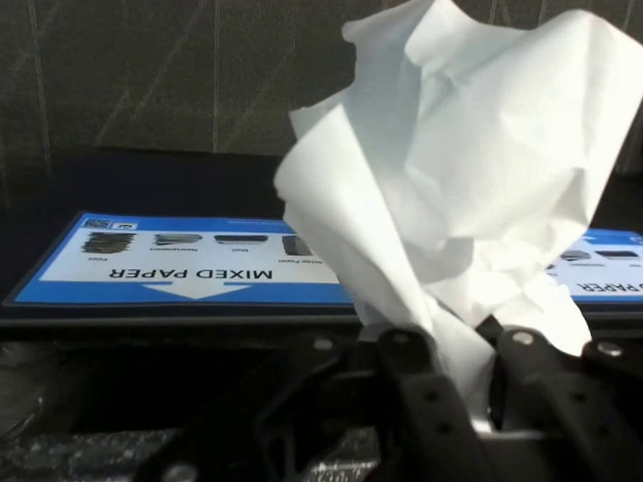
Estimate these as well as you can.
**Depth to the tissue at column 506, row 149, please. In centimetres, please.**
12.4 cm

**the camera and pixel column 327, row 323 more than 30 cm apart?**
Yes

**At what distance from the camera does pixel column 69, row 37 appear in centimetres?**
94.1 cm

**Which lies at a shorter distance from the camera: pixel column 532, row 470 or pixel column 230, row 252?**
Pixel column 532, row 470

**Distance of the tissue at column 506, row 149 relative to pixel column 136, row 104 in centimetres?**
98.2 cm

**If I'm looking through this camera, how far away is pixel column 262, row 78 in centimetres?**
100.7 cm

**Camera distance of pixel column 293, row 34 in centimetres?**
98.6 cm

